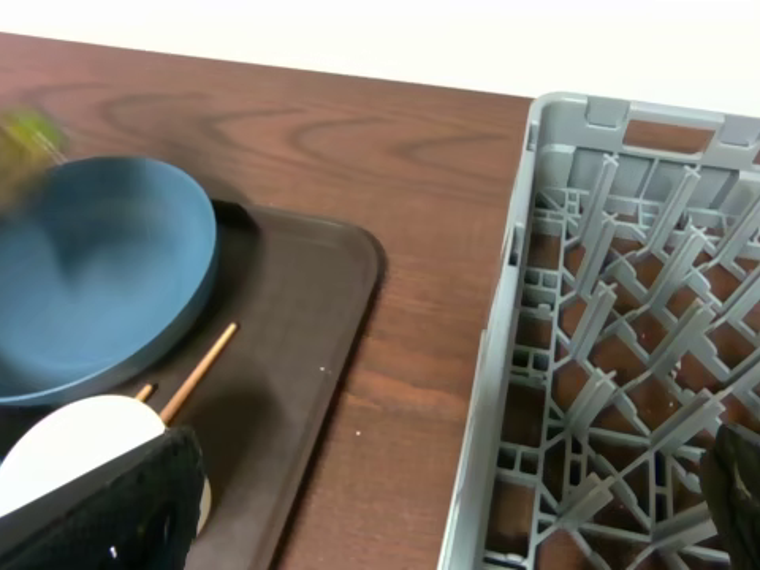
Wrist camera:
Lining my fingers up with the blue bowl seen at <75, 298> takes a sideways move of twenty-eight centimetres to the left.
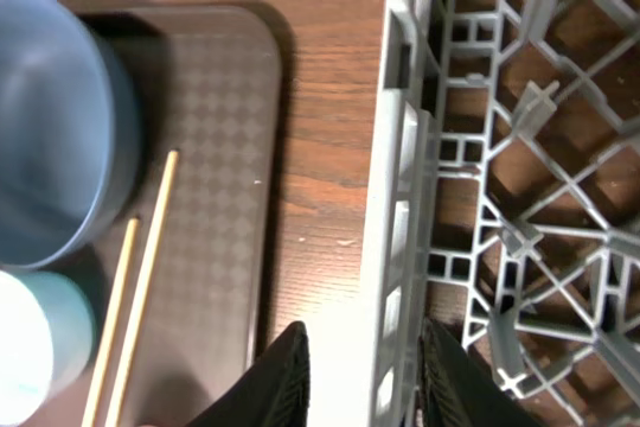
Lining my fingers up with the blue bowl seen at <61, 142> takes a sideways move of twenty-six centimetres to the left.
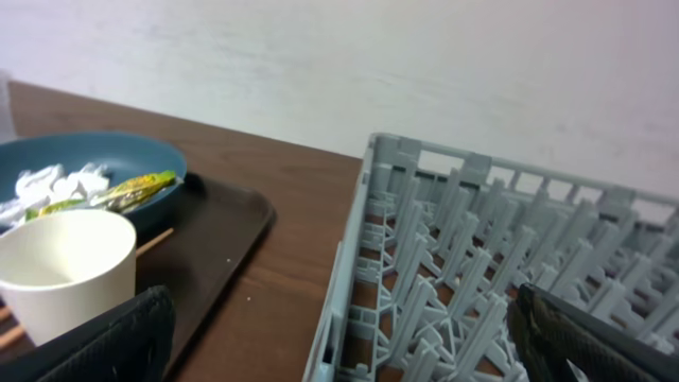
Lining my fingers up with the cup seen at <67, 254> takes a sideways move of nineteen centimetres to the left.
